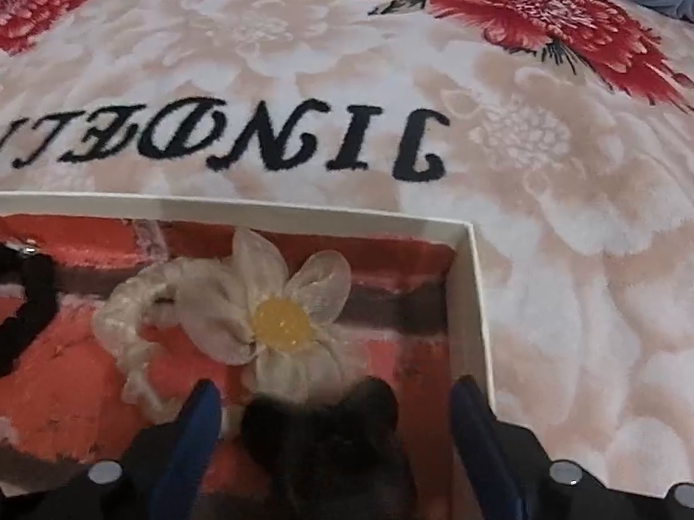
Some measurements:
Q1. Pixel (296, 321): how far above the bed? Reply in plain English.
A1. Measured up from the bed, pixel (296, 321) is at 2.1 cm.

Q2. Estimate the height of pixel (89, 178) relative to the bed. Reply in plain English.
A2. Pixel (89, 178) is 0.0 cm above the bed.

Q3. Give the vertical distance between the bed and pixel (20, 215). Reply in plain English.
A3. Pixel (20, 215) is 2.2 cm above the bed.

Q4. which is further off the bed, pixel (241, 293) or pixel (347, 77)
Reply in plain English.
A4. The one that's higher is pixel (241, 293).

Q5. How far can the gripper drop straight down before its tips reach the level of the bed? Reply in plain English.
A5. The fingertips are 1.8 cm off the bed.

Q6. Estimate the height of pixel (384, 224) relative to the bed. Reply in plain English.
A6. Relative to the bed, the height of pixel (384, 224) is 2.5 cm.

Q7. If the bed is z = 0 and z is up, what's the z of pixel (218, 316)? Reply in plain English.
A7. Relative to the bed, the height of pixel (218, 316) is 2.7 cm.

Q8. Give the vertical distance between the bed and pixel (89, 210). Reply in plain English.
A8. Measured up from the bed, pixel (89, 210) is at 2.4 cm.

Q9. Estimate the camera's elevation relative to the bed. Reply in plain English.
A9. The camera is 14.6 cm above the bed.

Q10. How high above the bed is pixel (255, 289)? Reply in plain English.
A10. Pixel (255, 289) is 2.7 cm above the bed.

